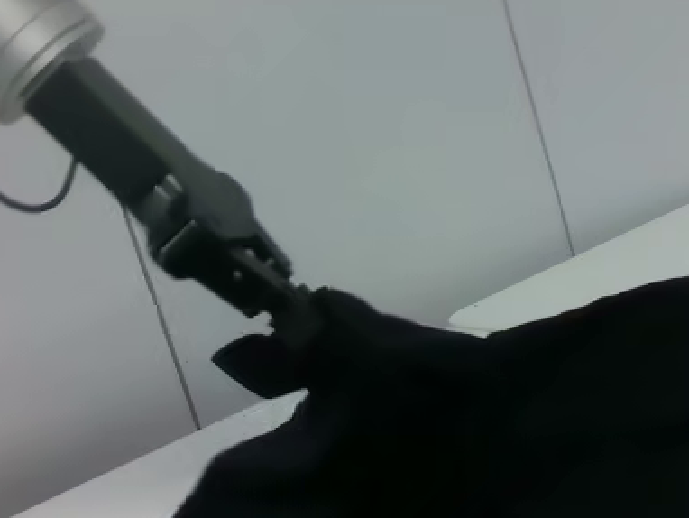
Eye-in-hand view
Q1. between the pale wall near 565,0 and the spot at 73,491 which is further from camera
Tell me briefly.
A1. The pale wall near 565,0 is the farther one.

Q2. Which one is deeper in the image, the cloth near 565,435 or the spot at 87,323? Tell me briefly.
A2. The spot at 87,323.

Q3. In this picture, how far from the camera is the spot at 98,347? Tell me briefly.
A3. Roughly 866mm from the viewpoint.

Q4. camera to the spot at 590,181 distance pls
Tell me briefly.
A4. About 1045mm.

